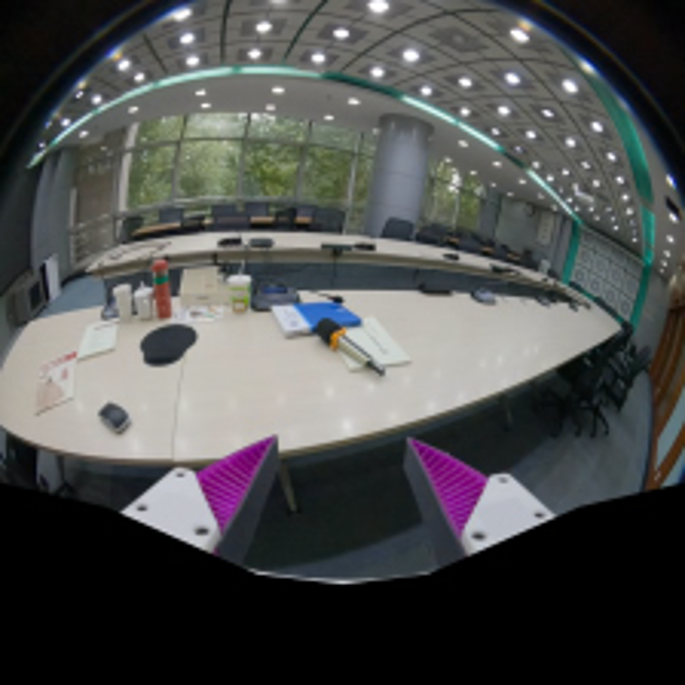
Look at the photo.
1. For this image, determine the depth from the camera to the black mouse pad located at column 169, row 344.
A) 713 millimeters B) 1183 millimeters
A
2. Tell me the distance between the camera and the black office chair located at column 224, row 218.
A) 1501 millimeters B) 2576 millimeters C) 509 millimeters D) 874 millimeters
B
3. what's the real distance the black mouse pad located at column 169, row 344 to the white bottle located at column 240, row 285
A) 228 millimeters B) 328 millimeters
B
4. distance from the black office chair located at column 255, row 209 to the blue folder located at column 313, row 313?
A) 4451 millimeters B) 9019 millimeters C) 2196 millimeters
A
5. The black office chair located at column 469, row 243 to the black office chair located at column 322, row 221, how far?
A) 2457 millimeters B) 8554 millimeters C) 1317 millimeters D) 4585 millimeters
A
